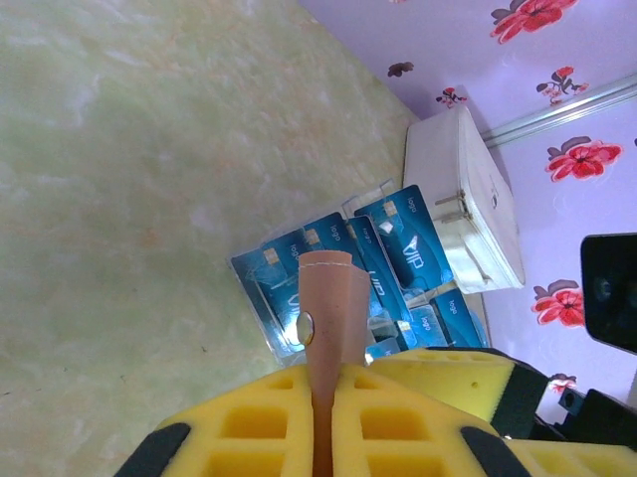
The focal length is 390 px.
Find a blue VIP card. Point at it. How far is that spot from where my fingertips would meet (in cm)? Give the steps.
Where the fingertips would meet: pixel (323, 360), depth ≈ 9.5 cm
Blue VIP card: pixel (401, 219), depth ≈ 30.7 cm
Ahead = object depth − fingertip depth = 30.7 − 9.5 = 21.2 cm
Right of the fingertips ≈ 6.4 cm
Down from the fingertips ≈ -4.5 cm
Straight-line distance = √(ahead² + right² + down²) = √(21.2² + 6.4² + (-4.5)²) = 22.6 cm
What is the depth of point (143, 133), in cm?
25.4
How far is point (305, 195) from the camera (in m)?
0.380
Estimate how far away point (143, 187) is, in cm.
24.6
